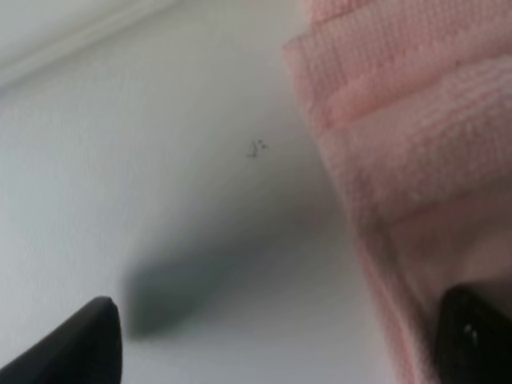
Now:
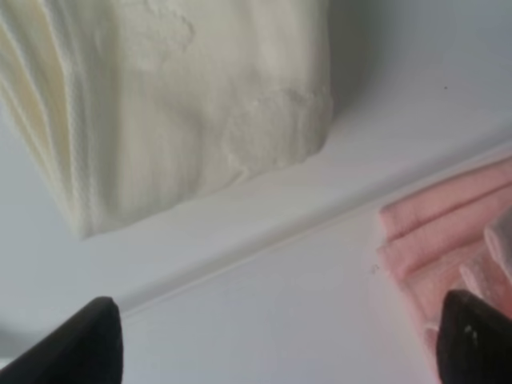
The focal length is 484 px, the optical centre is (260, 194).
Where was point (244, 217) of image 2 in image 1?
out of view
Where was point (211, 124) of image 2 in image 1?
out of view
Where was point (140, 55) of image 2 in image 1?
out of view
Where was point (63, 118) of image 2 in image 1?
out of view
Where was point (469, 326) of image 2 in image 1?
on the gripper
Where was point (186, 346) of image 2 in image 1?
out of view
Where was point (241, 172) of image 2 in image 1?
out of view
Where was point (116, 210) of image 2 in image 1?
out of view
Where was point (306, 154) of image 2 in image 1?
out of view
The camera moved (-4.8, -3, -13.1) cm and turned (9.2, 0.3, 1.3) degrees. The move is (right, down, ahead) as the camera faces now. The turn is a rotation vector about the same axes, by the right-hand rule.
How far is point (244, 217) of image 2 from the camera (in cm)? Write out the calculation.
Match in image 1: out of view, so can't triangulate
Estimated depth: about 23.0 cm
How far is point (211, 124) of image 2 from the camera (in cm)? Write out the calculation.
Match in image 1: out of view, so can't triangulate
Estimated depth: about 17.9 cm
